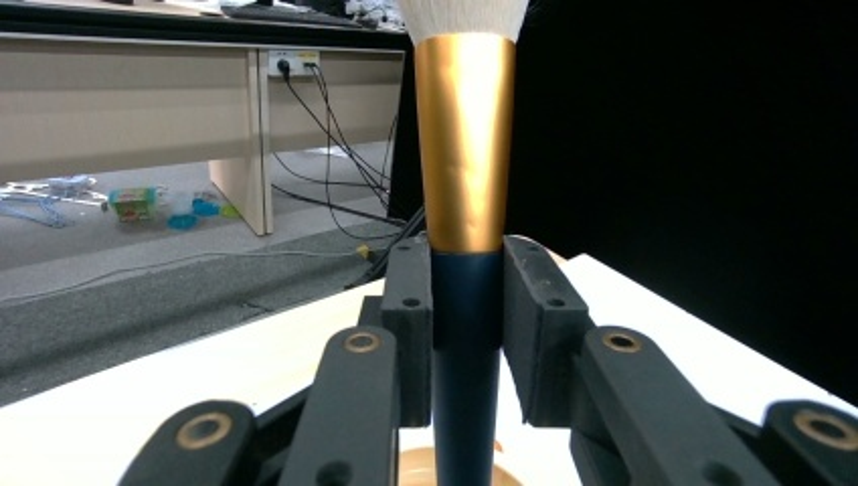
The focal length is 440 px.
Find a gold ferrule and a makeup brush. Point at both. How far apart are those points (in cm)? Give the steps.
Gold ferrule: pixel (462, 61), depth ≈ 8.5 cm
Makeup brush: pixel (462, 31), depth ≈ 8.6 cm
Offset across the image ≈ 0.7 cm
Depth offset = 8.6 - 8.5 = 0.1 cm
Total distance = √(offset across the image² + depth offset²) = √(0.7² + 0.1²) = 0.7 cm
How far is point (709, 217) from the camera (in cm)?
82.5
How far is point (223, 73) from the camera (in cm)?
132.7
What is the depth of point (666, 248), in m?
0.899
